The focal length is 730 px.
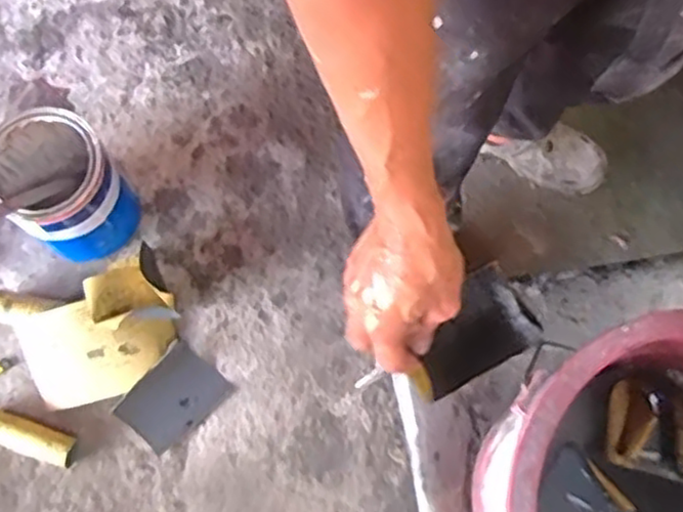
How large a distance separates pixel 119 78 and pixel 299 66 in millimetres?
327

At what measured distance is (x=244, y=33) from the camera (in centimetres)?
133.1

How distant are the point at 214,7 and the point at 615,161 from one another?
772 millimetres

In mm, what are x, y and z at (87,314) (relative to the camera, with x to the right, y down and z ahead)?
(-388, 90, 1117)

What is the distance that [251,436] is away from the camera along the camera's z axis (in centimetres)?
112.8

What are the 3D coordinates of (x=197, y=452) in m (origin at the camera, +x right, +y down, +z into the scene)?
(-0.223, 0.303, 1.129)

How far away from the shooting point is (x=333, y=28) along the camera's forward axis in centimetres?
37.0

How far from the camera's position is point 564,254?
4.008ft

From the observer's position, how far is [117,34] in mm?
1348

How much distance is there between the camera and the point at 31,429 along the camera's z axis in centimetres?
110.3

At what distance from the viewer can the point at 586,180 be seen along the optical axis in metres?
1.207

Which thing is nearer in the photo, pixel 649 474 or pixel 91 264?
pixel 649 474

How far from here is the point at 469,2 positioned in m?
0.507

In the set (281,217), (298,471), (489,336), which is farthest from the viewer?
(281,217)

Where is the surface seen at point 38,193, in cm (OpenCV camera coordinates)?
(-44.3, -9.2, 106.8)

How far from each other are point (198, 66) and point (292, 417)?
2.132 feet

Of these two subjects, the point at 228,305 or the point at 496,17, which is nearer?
the point at 496,17

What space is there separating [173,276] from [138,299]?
0.087 metres

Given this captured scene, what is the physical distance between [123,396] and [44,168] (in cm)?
39.7

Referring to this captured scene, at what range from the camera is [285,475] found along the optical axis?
3.646 ft

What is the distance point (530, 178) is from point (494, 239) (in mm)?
118

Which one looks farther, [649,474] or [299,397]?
[299,397]

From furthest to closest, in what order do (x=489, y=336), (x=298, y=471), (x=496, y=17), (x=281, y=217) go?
(x=281, y=217)
(x=298, y=471)
(x=489, y=336)
(x=496, y=17)
